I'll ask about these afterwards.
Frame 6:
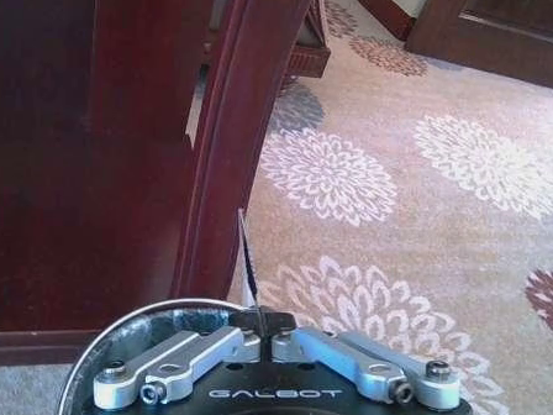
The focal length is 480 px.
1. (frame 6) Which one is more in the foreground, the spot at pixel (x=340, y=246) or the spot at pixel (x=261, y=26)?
The spot at pixel (x=261, y=26)
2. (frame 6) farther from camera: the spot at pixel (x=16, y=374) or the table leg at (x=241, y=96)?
The spot at pixel (x=16, y=374)
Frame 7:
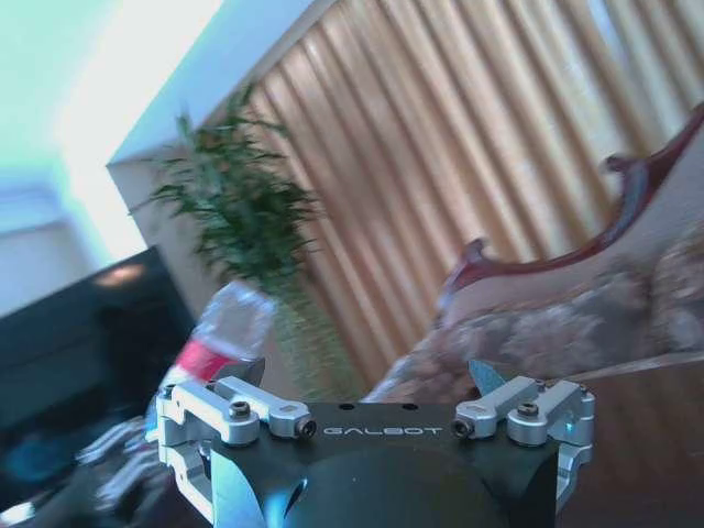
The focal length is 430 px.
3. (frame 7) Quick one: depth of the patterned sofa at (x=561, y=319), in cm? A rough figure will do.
About 140 cm
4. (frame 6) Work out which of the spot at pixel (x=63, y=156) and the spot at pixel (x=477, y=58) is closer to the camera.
The spot at pixel (x=63, y=156)
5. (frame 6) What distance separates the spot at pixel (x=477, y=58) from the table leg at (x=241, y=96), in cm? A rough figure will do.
About 170 cm
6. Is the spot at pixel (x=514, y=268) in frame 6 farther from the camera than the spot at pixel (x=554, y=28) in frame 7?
No
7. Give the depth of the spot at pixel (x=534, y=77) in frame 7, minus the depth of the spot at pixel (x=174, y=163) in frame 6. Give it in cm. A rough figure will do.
108 cm
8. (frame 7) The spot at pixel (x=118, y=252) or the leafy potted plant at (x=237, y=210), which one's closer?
The leafy potted plant at (x=237, y=210)
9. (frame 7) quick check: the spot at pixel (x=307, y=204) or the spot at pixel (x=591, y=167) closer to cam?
The spot at pixel (x=591, y=167)
